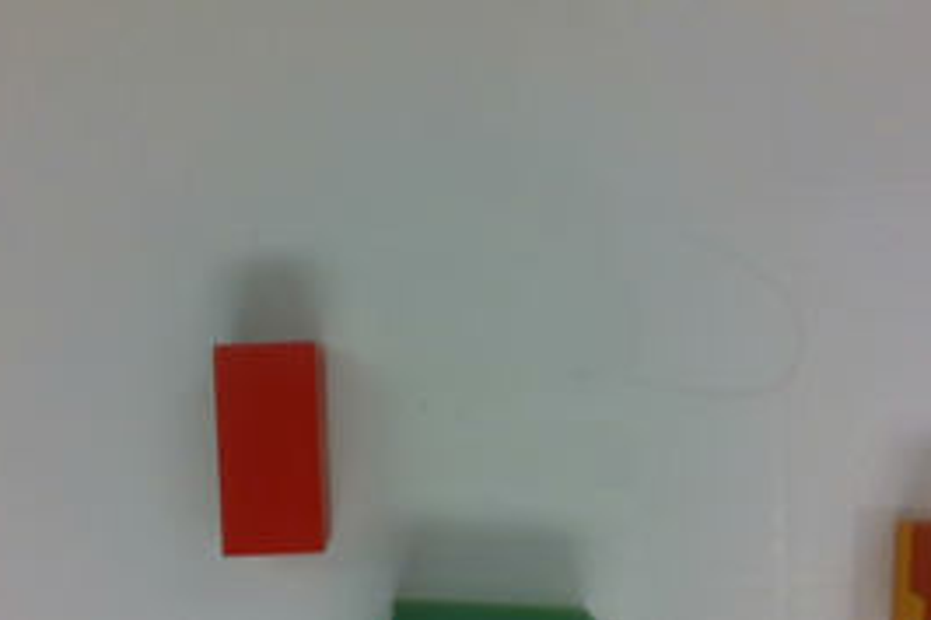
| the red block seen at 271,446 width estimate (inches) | 1.2 |
